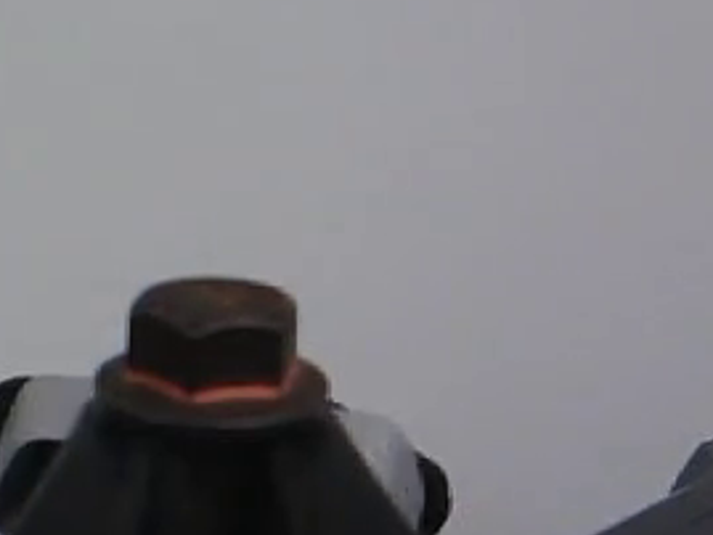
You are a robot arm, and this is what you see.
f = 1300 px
Q1. what depth is point column 489, row 276 at
Report lengths in m. No need to be exact. Digits only.
A1. 0.58

Q2. Please tell me the depth of the rusty bolt at column 208, row 342 as seen from the camera. Report lengths in m. No need to be exact. Digits only.
A2. 0.10

Q3. Point column 446, row 46 is how far from the camera? Report lengths in m. No need to be exact. Digits only.
A3. 0.55

Q4. What is the distance between the camera and point column 86, row 486? Report lengths in m. No need to be exact. Digits only.
A4. 0.10

Q5. How far back from the lens is point column 152, row 70? Report lengths in m. No need to be exact. Digits only.
A5. 0.55

Q6. What's the distance from my viewpoint to point column 637, row 62? Report lengths in m. No need to be exact. Digits only.
A6. 0.56

